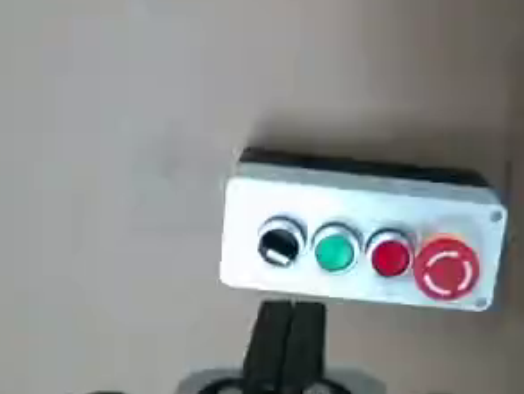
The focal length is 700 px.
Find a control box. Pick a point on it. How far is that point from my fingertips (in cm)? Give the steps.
Where the fingertips would meet: pixel (295, 339), depth ≈ 15.6 cm
Control box: pixel (362, 251), depth ≈ 41.9 cm
Ahead = object depth - fingertip depth = 41.9 - 15.6 = 26.3 cm
Right of the fingertips ≈ 2.6 cm
Down from the fingertips ≈ 3.2 cm
Distance = √(ahead² + right² + down²) = √(26.3² + 2.6² + 3.2²) = 26.6 cm
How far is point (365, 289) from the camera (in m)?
0.42
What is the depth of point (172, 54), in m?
0.46
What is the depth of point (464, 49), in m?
0.46
